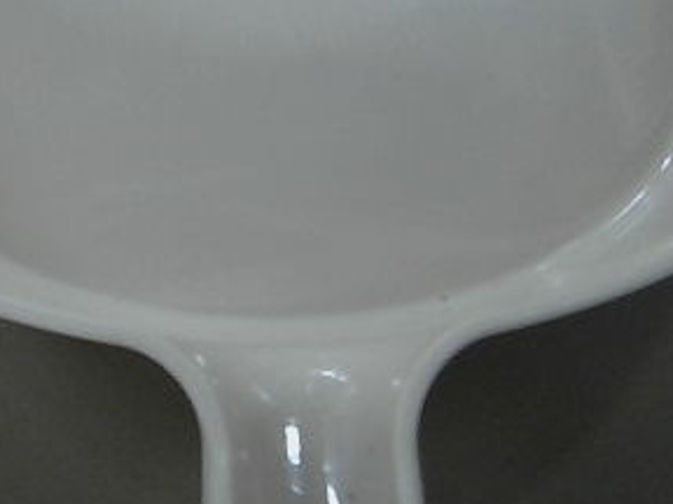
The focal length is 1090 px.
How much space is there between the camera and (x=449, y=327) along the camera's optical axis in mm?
175

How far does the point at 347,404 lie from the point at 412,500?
0.016 metres

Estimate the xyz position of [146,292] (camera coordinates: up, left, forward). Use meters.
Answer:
(-0.008, 0.038, 0.218)

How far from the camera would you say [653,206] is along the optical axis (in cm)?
22.4

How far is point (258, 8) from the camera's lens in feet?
0.769

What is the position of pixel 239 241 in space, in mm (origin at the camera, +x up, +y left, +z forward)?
(2, 20, 223)

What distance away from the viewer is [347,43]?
0.768ft

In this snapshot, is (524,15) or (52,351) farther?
(524,15)

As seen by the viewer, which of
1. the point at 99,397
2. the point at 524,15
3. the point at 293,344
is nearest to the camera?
the point at 293,344

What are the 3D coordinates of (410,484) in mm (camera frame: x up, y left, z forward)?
(-34, -10, 163)

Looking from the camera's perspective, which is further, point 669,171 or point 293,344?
point 669,171

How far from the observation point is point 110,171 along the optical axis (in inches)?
8.85

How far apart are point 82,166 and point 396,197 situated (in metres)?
0.066

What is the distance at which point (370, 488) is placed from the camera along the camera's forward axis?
162mm

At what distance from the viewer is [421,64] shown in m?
0.234

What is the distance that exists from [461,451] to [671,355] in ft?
0.155

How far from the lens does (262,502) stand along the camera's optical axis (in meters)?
0.160

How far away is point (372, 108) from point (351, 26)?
19mm

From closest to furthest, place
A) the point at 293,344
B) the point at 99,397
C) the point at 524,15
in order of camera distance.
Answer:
the point at 293,344, the point at 99,397, the point at 524,15

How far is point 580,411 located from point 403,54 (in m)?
0.082

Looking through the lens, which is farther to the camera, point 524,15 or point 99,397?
point 524,15

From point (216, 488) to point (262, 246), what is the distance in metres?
0.072

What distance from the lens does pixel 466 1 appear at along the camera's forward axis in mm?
238
